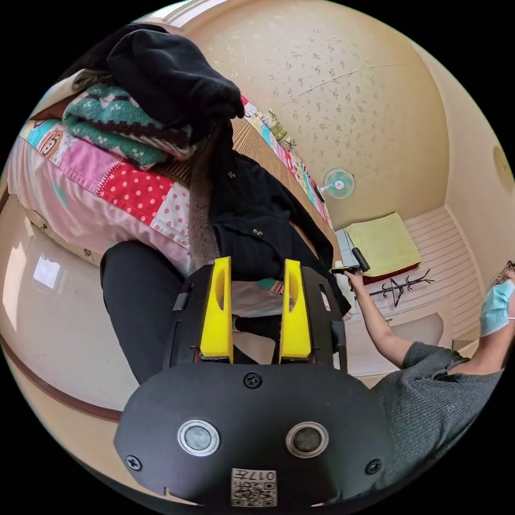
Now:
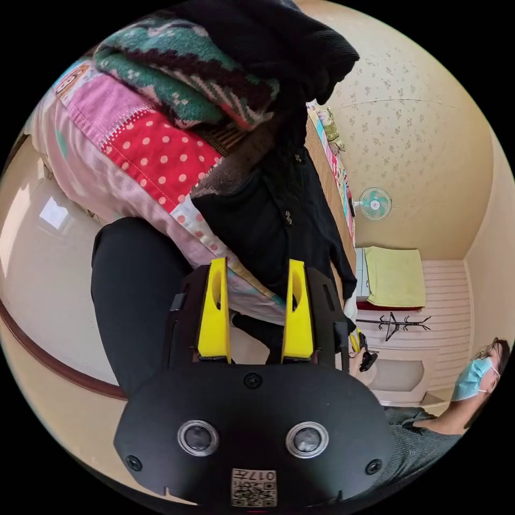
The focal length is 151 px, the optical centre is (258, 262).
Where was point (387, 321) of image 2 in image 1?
[389, 288]
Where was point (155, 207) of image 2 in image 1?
[139, 224]
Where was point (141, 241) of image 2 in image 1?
[134, 251]
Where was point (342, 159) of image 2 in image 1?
[296, 152]
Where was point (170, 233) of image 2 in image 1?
[153, 241]
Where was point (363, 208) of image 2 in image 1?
[330, 191]
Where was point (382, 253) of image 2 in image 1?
[363, 227]
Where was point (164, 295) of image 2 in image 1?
[156, 282]
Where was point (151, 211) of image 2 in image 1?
[137, 227]
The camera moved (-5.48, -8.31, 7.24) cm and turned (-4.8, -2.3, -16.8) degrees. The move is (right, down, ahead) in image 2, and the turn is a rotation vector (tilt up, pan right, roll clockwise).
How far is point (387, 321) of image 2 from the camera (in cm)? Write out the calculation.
In image 1: (389, 288)
Lens distortion: too large to triangulate
Depth by eye ≈ 196.2 cm
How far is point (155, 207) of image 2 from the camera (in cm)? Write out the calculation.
In image 1: (139, 224)
Lens distortion: too large to triangulate
Depth by eye ≈ 15.8 cm
